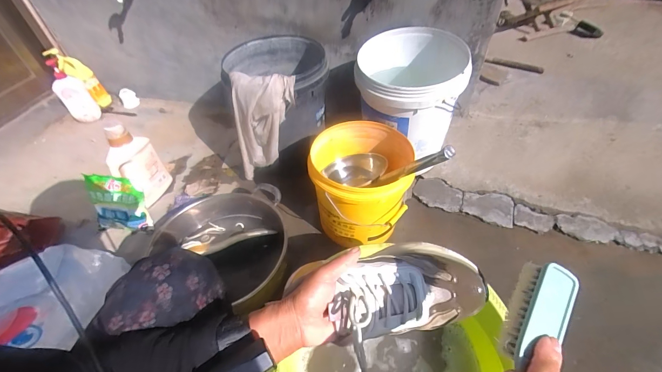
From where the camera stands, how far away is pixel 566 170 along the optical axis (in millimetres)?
1006

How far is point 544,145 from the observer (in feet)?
3.54

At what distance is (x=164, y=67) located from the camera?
1.35 m

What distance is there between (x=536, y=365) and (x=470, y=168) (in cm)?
90.3

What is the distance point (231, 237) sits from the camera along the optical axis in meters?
0.77

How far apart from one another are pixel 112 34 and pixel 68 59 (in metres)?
0.21

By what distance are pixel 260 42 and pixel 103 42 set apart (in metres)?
0.82

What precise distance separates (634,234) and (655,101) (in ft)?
2.21

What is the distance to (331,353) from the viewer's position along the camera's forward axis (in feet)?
2.02

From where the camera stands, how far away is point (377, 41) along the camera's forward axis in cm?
93.2

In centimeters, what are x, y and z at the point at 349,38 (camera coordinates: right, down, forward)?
(6.3, -50.0, 103.7)

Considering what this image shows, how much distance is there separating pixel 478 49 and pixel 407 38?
26.8 centimetres

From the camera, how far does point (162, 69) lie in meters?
1.36

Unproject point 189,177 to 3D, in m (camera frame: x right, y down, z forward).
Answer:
(-0.515, -0.032, 1.112)

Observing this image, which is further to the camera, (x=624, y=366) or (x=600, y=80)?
(x=600, y=80)

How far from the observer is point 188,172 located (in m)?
1.12

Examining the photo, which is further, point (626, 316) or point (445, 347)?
point (626, 316)

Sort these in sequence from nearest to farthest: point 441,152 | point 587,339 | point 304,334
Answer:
point 304,334
point 441,152
point 587,339

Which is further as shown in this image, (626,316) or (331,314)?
(626,316)

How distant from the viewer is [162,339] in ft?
1.07

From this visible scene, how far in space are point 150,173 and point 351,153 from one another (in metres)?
0.63

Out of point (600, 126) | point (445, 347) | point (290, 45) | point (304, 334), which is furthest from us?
point (600, 126)

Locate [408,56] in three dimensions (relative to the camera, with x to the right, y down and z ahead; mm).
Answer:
(248, -413, 979)
